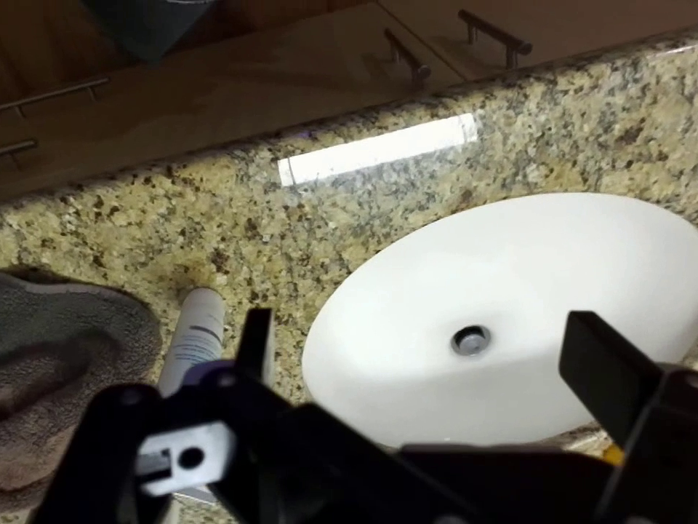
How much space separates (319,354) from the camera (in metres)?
0.542

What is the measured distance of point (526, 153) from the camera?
438 mm

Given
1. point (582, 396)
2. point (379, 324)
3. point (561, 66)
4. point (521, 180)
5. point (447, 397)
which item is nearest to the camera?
point (582, 396)

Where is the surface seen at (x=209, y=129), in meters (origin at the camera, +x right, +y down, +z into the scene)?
(-0.123, -0.116, 0.465)

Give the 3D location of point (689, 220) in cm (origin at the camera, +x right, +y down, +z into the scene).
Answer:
(30.2, -3.7, 49.1)

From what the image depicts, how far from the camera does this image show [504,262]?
50.5 centimetres

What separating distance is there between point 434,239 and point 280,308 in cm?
15.6

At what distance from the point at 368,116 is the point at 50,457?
42.1 cm

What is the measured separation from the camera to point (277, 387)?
1.826ft

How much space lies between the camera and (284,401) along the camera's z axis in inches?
4.14

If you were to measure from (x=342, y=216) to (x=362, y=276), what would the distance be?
0.066m

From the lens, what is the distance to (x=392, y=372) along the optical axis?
57.9cm

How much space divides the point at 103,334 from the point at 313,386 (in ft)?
0.718

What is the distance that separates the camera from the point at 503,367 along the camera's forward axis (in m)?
0.596

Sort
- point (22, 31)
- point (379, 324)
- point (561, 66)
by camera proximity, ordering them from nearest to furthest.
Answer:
point (561, 66), point (379, 324), point (22, 31)

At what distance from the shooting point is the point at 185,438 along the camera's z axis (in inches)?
4.32

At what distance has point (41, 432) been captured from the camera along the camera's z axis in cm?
45.0

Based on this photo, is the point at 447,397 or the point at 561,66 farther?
the point at 447,397

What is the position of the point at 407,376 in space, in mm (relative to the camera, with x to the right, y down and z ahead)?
(63, 125, 585)

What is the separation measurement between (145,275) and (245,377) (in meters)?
0.385

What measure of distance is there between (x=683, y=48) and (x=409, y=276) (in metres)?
0.270

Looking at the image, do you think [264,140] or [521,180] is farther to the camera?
[521,180]

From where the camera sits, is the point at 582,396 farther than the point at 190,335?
No
